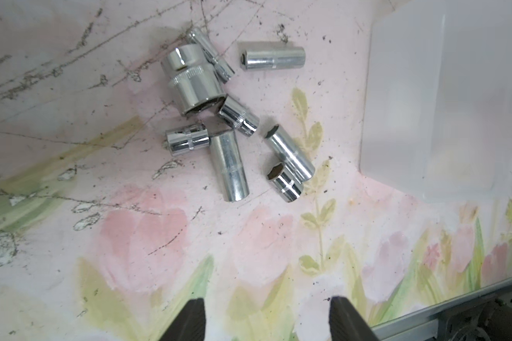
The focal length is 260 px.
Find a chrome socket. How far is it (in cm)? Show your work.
Pixel: (278, 140)
Edge pixels: (270, 130), (310, 178)
Span in the image = √((310 − 270)² + (178 − 130)²) = 62 px
Real span ≈ 5.0 cm
Depth = focal length × real span ÷ span in the image = 260 × 5.0 ÷ 62 = 21.0 cm
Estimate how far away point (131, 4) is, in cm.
16.0
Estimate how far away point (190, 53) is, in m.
0.153
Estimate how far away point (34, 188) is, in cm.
15.2
